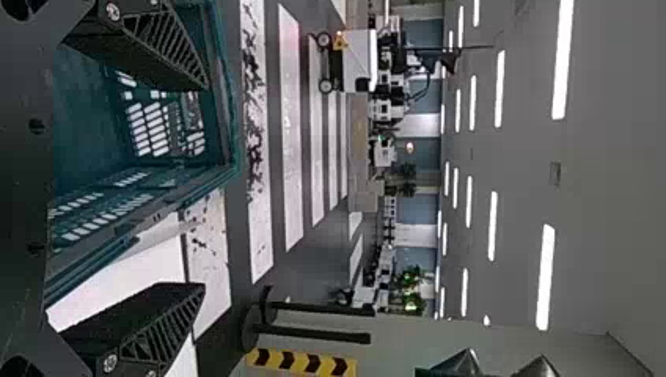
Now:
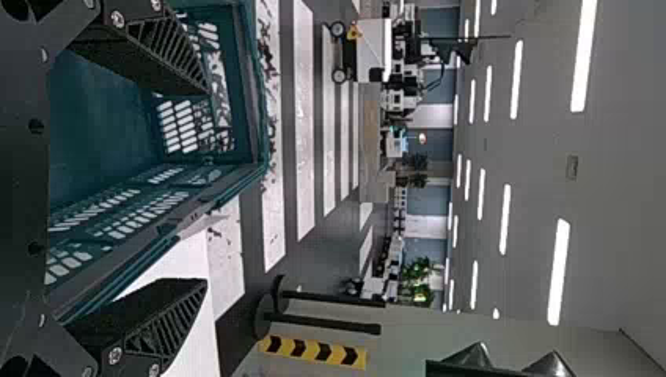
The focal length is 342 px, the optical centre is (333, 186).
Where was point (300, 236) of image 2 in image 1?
[289, 246]
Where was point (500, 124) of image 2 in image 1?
[485, 133]
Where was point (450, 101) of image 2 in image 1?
[436, 110]
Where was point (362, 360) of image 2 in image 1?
[351, 371]
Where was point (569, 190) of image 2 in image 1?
[553, 196]
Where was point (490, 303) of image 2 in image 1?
[481, 310]
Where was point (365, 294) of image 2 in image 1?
[355, 304]
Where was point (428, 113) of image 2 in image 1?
[415, 123]
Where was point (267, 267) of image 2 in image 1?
[255, 278]
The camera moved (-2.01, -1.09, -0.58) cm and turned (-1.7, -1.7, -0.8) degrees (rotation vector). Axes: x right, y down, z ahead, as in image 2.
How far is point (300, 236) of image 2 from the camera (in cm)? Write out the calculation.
Match in image 1: (289, 246)
Lens distortion: small
Corrected for the turn = (289, 246) rotated by (1.7, 1.7, 0.8) degrees = (299, 235)
Parallax in x = 299 - 300 = -1 px, too small to triangulate
Depth by eye ≈ 333.9 cm
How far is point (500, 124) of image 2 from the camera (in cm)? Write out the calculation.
Match in image 1: (485, 133)
Lens distortion: small
Corrected for the turn = (485, 133) rotated by (1.7, 1.7, 0.8) degrees = (499, 124)
Parallax in x = 499 - 500 = -1 px, too small to triangulate
Depth by eye ≈ 661.6 cm
